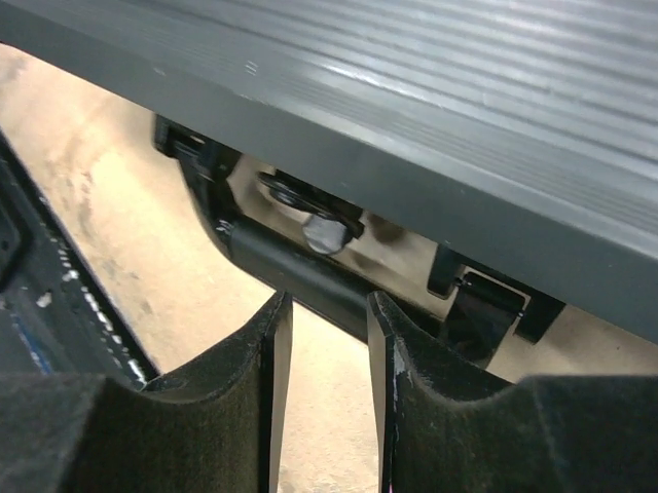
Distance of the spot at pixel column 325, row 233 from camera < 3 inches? nope
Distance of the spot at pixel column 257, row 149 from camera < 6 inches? yep
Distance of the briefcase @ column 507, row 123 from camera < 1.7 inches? nope
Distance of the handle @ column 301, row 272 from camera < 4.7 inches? nope
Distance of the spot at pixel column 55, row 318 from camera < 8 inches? nope
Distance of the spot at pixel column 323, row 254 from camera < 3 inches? nope
